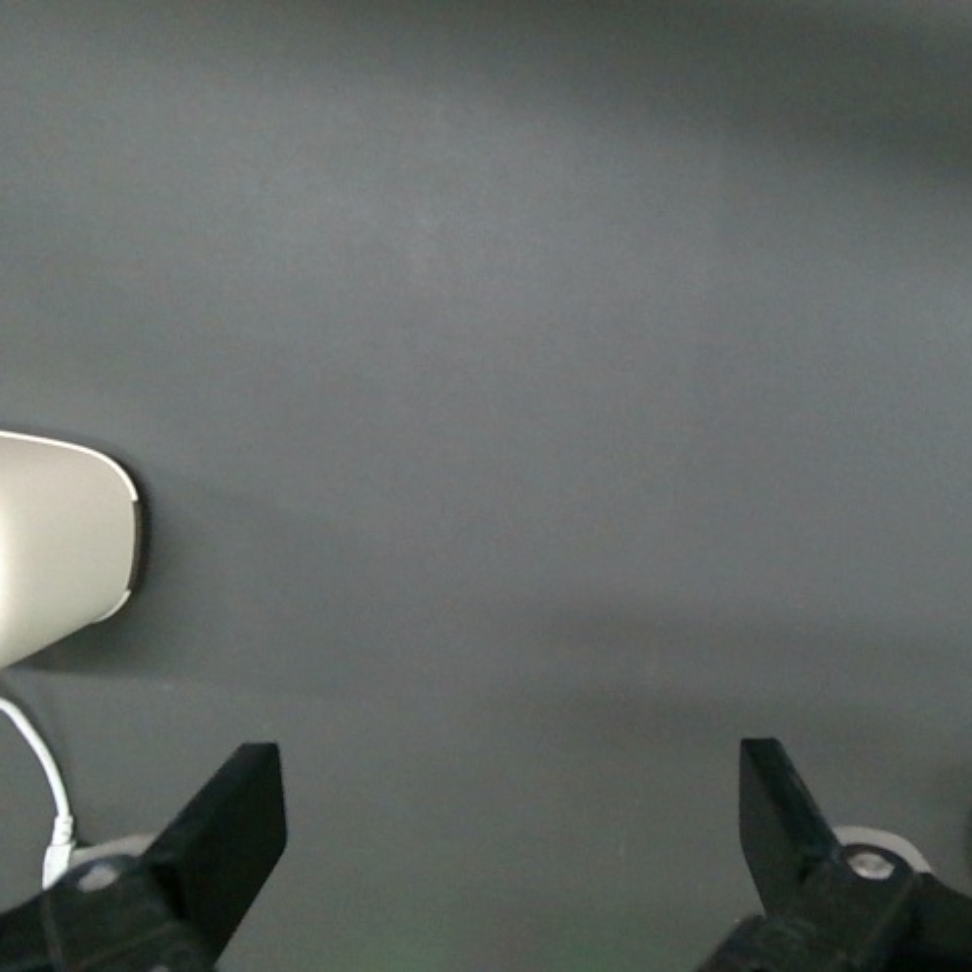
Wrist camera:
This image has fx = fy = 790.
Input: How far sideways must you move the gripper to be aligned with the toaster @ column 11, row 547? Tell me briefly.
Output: 31.0 cm to the left, approximately.
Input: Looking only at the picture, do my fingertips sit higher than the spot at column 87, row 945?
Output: Yes.
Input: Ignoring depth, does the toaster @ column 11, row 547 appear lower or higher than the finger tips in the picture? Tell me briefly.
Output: The toaster @ column 11, row 547 is higher in the picture.
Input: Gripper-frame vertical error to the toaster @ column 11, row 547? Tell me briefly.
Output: A correction of 0.6 cm up.
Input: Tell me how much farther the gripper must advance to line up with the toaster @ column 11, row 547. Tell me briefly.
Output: It's 28.8 cm.
